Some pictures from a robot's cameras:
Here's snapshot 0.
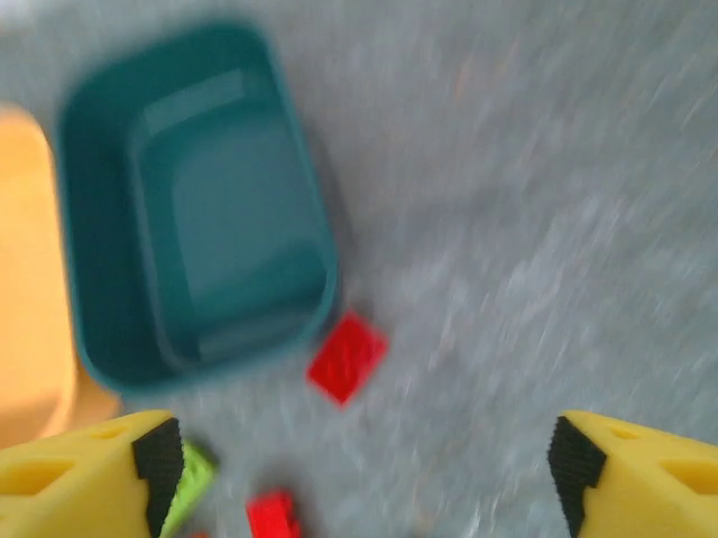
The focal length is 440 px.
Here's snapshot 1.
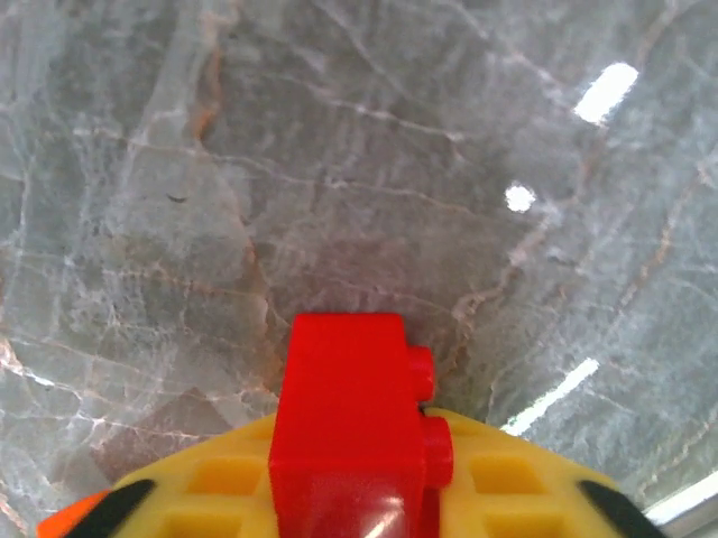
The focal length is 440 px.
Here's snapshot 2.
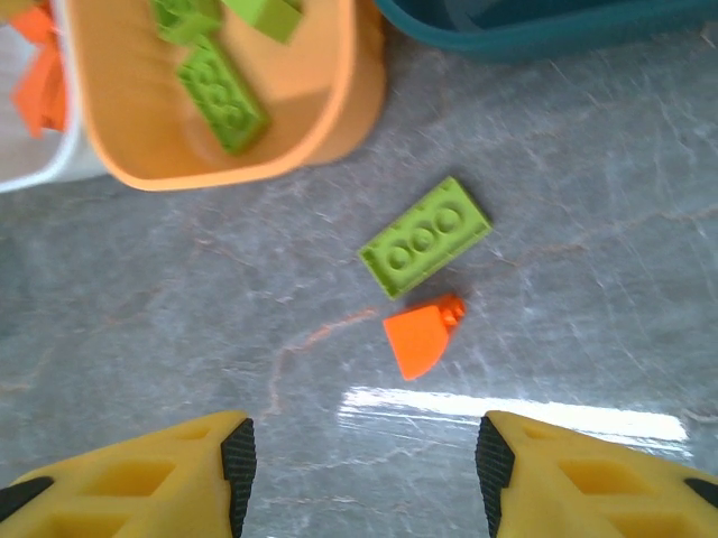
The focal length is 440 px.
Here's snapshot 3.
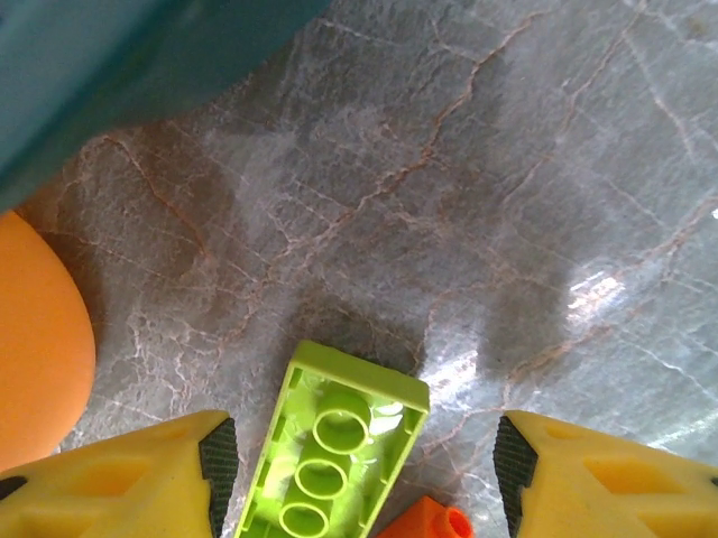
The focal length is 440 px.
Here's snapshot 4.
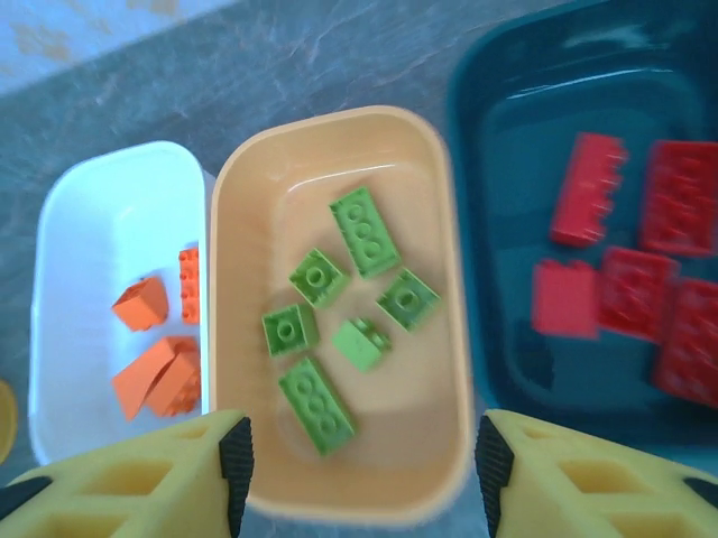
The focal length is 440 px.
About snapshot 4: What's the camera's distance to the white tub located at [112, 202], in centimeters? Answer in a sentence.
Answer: The white tub located at [112, 202] has a depth from the camera of 39.7 centimeters.
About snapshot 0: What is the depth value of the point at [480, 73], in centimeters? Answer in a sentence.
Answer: In camera coordinates, the point at [480, 73] has a depth of 32.2 centimeters.
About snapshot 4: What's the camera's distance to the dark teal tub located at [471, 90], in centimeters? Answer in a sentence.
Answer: The dark teal tub located at [471, 90] is at a depth of 27.8 centimeters.
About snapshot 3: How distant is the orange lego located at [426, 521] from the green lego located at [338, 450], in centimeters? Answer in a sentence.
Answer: The green lego located at [338, 450] and the orange lego located at [426, 521] sit about 3.6 centimeters from each other.
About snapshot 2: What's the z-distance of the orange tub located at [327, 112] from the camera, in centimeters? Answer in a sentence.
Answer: In camera coordinates, the orange tub located at [327, 112] has a depth of 17.5 centimeters.
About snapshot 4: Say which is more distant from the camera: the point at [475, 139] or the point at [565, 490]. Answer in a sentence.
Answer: From the camera's viewpoint, the farther of the point at [475, 139] and the point at [565, 490] is the point at [475, 139].
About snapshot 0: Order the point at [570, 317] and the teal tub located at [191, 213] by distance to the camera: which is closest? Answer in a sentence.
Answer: Of the point at [570, 317] and the teal tub located at [191, 213], the shallower in depth is the point at [570, 317].
